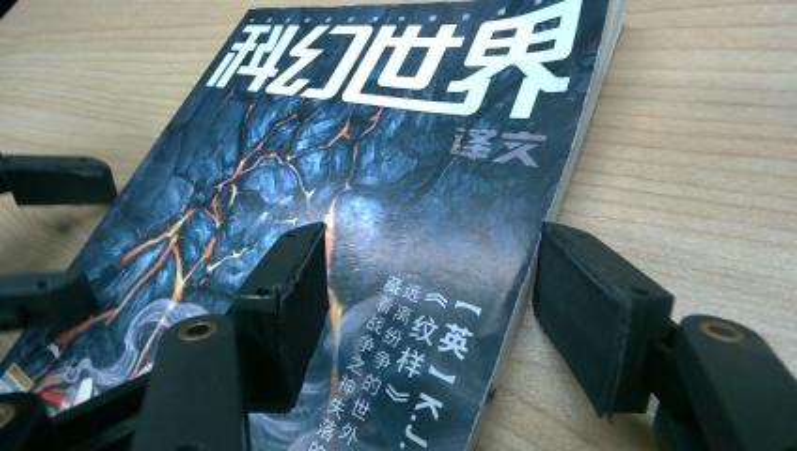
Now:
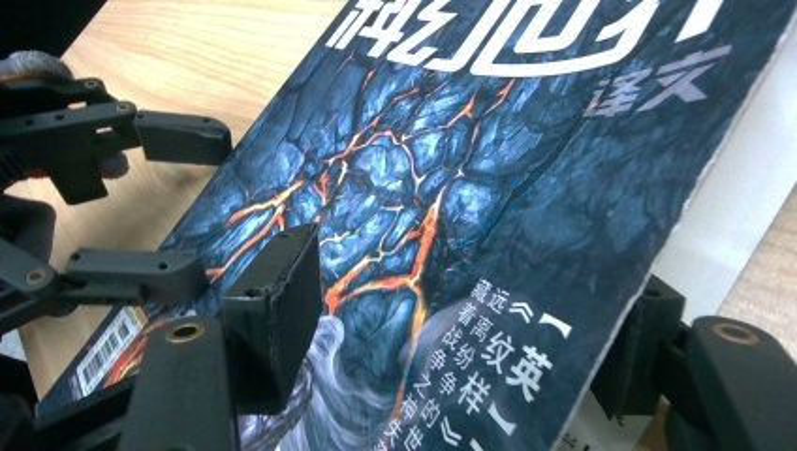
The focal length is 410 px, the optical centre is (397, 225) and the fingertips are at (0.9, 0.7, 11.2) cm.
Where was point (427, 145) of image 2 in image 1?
[312, 163]
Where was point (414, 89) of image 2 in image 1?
[293, 115]
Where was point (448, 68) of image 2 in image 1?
[321, 96]
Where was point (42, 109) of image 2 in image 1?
out of view
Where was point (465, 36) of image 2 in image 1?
[333, 69]
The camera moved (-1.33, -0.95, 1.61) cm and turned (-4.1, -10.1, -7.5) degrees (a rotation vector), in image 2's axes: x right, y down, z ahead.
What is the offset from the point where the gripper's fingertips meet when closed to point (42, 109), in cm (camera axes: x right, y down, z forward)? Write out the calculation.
In image 1: out of view, so can't triangulate
Depth ≈ 17.8 cm
Right of the camera ≈ -15.6 cm
Down from the camera ≈ -5.1 cm
Offset = (right, down, depth) - fingertips = (-15.6, -5.1, 17.8) - (0.9, 0.7, 11.2) = (-16.5, -5.8, 6.6) cm
Between the fingers? no
